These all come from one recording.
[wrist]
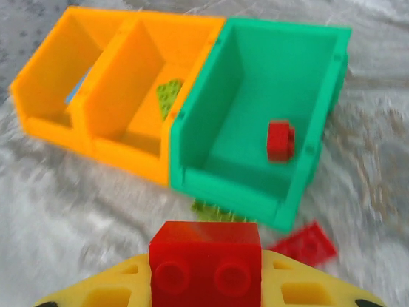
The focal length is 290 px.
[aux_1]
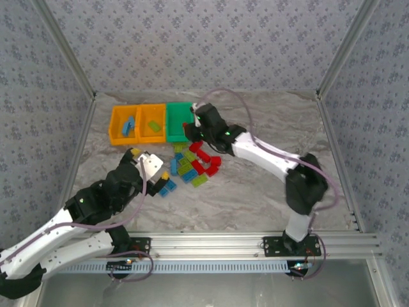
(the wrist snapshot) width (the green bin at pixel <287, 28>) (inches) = 5
